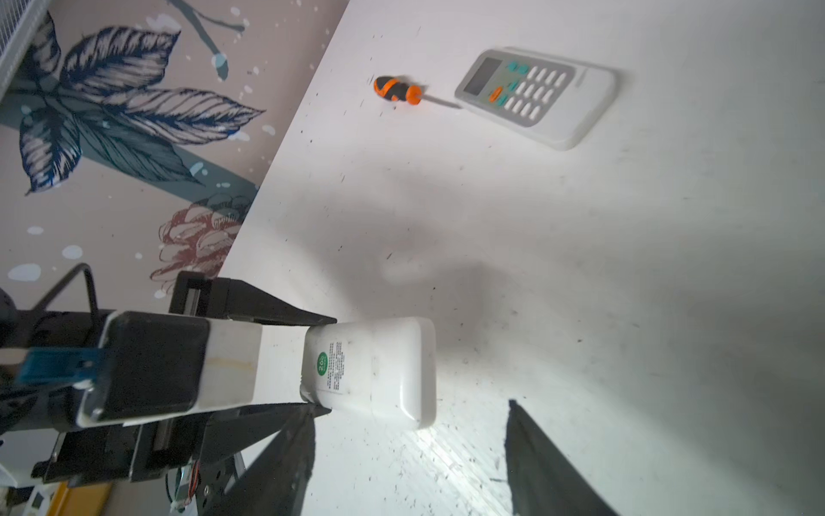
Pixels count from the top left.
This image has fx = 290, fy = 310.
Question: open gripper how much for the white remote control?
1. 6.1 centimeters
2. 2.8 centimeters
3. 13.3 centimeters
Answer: 1

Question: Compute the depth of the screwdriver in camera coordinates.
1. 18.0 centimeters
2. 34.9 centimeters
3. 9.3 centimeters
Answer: 2

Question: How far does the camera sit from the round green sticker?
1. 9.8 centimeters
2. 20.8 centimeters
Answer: 2

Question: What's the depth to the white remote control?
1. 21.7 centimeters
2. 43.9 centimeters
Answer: 1

